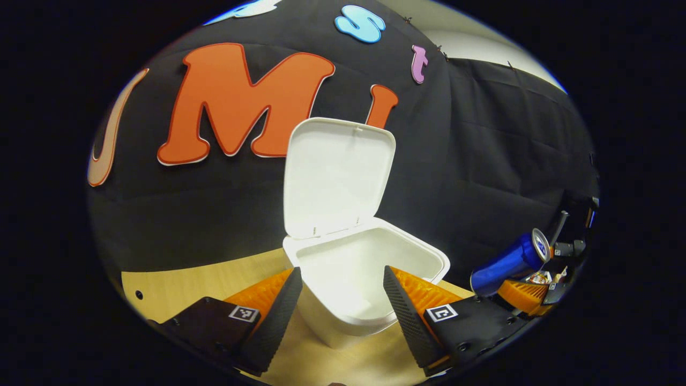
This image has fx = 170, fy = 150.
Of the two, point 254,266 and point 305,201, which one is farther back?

Of point 254,266 and point 305,201, the one farther from the camera is point 254,266.

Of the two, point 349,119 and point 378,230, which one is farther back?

Of point 349,119 and point 378,230, the one farther from the camera is point 349,119.

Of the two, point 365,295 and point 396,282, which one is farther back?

Of point 365,295 and point 396,282, the one farther from the camera is point 365,295.

